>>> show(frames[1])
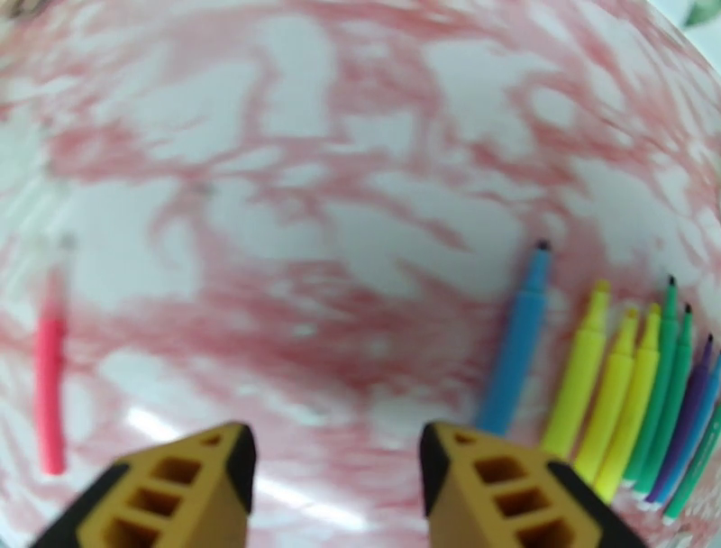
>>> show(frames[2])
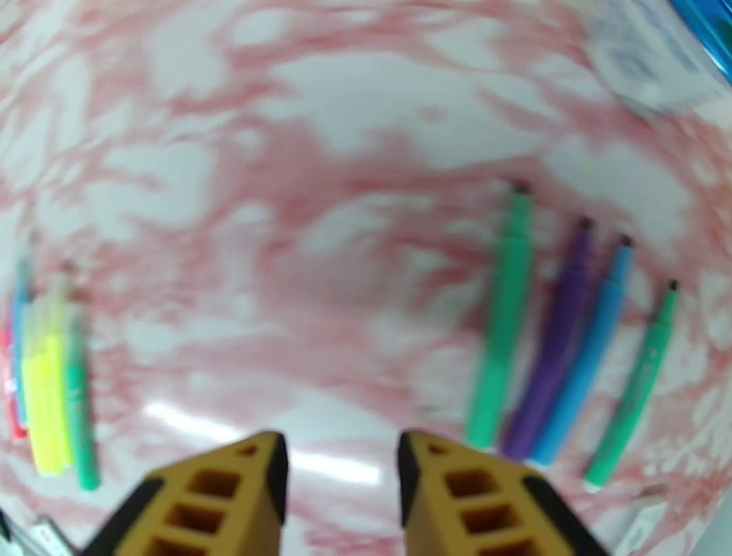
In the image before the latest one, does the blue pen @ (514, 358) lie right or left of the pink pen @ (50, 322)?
Right.
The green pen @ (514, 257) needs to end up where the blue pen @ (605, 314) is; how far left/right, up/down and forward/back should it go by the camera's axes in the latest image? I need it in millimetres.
Right 49 millimeters, down 26 millimeters and back 7 millimeters.
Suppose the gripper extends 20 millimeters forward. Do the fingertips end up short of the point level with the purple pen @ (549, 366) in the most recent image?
Yes.
